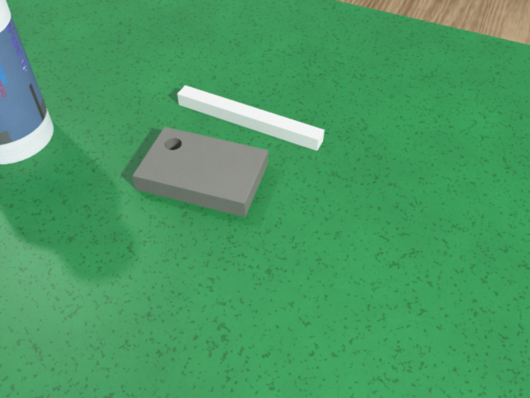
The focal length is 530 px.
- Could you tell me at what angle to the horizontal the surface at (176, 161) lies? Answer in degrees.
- 0°.
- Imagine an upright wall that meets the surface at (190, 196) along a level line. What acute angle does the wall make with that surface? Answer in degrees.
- 0°.
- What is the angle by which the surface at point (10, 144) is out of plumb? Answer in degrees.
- 1°.
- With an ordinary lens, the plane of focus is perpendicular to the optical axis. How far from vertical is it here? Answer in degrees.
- 49°.
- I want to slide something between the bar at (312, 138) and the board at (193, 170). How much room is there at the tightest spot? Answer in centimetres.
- 2.4 cm.
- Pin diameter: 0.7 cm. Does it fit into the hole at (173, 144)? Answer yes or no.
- Yes.
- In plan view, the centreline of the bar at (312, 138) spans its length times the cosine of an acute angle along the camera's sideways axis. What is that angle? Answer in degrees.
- 25°.
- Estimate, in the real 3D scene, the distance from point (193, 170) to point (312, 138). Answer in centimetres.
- 7.6 cm.
